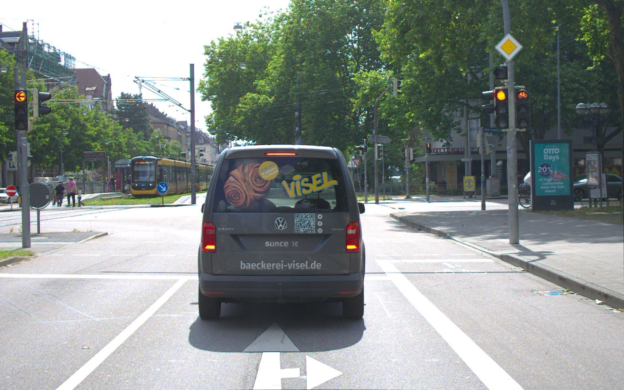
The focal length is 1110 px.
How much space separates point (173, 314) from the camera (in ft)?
40.1

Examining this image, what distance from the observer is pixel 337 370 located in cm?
871

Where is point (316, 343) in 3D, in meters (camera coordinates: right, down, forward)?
(0.06, 1.38, 10.18)

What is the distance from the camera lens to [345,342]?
10.4 meters

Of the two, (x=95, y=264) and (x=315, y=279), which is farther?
(x=95, y=264)

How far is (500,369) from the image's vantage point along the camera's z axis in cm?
884

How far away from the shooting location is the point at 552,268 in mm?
16698

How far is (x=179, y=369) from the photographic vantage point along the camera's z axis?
882 centimetres

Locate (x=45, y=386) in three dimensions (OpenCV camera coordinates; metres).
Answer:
(-1.93, 1.41, 8.12)

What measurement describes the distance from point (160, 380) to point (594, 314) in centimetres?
584

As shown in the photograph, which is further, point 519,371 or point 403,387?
point 519,371

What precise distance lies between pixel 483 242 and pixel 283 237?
13.2 metres

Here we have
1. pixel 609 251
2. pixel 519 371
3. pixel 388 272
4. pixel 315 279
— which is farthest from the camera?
pixel 609 251

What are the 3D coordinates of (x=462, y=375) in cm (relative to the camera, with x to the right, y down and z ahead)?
(118, 142, 861)

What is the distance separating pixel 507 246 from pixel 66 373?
48.9ft

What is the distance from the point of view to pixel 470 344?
1014cm

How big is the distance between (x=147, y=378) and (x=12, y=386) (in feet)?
3.25

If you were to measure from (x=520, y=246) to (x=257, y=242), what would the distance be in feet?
39.6

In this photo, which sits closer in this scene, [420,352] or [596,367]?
[596,367]

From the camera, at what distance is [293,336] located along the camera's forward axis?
35.0 feet

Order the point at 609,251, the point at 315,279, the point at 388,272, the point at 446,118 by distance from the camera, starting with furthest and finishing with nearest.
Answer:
the point at 446,118 > the point at 609,251 > the point at 388,272 > the point at 315,279

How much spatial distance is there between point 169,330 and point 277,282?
3.86 feet

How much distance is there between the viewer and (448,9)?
1646 inches
